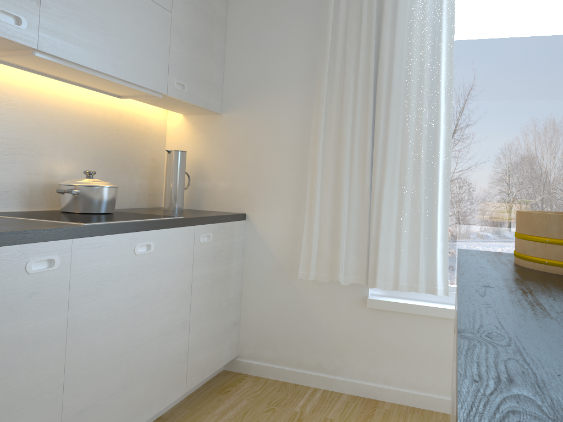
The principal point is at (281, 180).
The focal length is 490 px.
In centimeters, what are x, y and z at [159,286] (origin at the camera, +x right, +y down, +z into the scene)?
(-53, 46, 210)

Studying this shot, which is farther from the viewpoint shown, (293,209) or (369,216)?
(293,209)

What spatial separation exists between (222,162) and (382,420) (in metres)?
1.66

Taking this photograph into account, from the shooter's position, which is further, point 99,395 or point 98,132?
point 98,132

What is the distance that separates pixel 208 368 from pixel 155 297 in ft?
2.30

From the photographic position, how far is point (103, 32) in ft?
6.55

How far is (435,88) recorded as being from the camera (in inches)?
99.4

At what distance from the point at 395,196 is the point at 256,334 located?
1.16m

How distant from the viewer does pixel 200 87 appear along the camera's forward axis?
2.75 meters

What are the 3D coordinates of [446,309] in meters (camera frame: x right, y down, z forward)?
(0.84, 0.66, 2.48)

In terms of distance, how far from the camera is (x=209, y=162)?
3.02 meters

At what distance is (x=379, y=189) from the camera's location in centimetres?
255

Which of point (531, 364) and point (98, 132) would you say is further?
point (98, 132)

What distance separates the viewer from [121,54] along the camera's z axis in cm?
210

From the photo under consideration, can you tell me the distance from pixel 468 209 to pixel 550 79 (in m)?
0.77

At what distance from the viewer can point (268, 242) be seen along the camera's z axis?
2874mm

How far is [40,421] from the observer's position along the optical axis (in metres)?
1.52

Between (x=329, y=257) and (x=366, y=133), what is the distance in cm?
70

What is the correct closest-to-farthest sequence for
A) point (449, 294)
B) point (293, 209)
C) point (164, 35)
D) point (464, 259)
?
point (464, 259)
point (164, 35)
point (449, 294)
point (293, 209)

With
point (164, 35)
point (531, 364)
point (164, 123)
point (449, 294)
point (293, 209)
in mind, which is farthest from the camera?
point (164, 123)

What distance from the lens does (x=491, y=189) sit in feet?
8.39

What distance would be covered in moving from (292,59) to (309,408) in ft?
6.27

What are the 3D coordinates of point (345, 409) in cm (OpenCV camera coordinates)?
(33, 117, 249)
